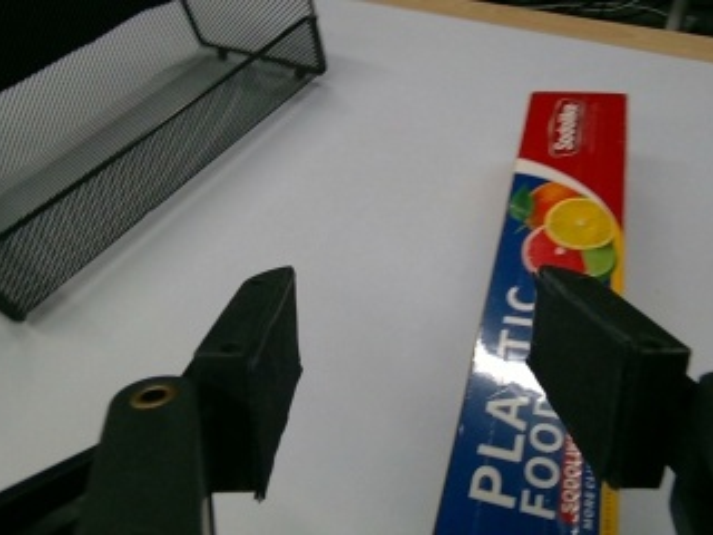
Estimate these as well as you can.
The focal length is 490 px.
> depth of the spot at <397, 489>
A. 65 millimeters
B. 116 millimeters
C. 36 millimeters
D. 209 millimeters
D
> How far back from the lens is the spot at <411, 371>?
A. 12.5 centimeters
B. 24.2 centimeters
B
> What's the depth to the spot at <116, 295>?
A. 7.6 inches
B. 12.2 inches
B
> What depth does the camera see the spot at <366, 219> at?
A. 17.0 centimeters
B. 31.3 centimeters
B
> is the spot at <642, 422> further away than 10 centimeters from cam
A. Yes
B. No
B
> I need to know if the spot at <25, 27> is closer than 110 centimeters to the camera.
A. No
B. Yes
B
